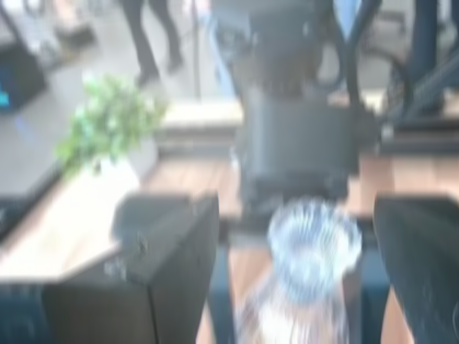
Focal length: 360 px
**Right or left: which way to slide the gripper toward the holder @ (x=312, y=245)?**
Right.

